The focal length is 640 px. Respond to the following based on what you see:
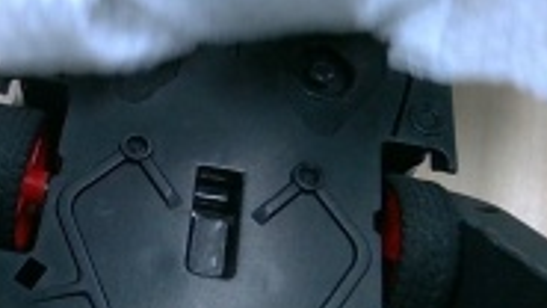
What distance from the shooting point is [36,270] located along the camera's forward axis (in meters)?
0.072

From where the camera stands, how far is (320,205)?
8.0cm

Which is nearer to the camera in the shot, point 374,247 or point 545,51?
point 374,247

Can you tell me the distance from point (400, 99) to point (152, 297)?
0.042 m

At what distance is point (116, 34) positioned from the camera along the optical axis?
0.080 meters

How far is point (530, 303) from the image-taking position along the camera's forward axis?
0.074m

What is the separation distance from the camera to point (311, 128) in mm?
84

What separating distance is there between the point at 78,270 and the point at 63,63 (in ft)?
0.084

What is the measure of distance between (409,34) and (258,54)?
20 mm

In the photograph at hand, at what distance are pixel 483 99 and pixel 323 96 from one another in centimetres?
6.4

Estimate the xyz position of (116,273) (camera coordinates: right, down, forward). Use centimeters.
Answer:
(-1.8, 1.4, 7.1)

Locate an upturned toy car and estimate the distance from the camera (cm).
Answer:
[211, 273], 7.5 cm

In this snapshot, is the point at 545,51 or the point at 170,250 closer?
the point at 170,250

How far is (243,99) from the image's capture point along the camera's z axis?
8.4cm

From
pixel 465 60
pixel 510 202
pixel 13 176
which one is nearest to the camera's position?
pixel 13 176

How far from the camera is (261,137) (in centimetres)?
8.2

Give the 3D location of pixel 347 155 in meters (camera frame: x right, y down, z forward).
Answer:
(0.009, 0.000, 0.084)

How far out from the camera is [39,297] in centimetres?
6.9
